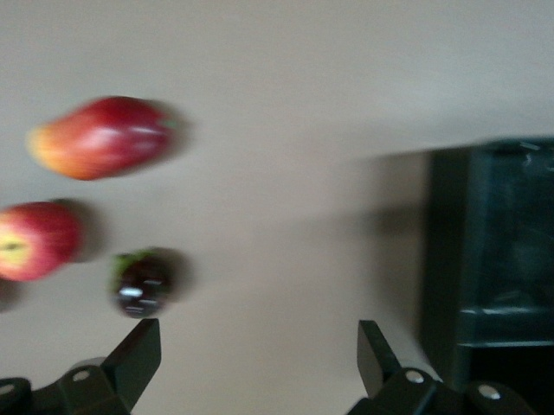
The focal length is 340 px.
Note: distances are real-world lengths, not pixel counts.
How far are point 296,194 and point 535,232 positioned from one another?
9.99 inches

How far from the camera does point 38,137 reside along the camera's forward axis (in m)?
0.286

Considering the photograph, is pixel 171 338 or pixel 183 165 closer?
pixel 183 165

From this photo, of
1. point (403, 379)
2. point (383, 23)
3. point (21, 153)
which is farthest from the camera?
point (21, 153)

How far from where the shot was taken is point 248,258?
1.160 feet

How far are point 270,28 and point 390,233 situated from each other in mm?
232

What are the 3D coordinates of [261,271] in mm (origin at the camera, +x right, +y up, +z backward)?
(-19, -64, -357)

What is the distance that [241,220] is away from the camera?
34.5cm

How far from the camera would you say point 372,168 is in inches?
13.18

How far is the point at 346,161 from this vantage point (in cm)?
33.3

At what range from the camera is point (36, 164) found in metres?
0.332

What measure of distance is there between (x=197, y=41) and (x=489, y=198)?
12.82 inches

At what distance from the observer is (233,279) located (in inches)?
14.13

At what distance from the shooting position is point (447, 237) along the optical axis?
293mm

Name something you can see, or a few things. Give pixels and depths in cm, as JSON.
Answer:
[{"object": "dark fruit", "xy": [143, 284], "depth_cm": 30.8}, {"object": "apple", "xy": [35, 243], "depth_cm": 28.9}]

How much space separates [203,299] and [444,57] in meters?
0.342

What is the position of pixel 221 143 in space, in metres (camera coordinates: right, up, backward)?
(-0.057, 0.067, -0.329)

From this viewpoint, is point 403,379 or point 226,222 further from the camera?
point 226,222
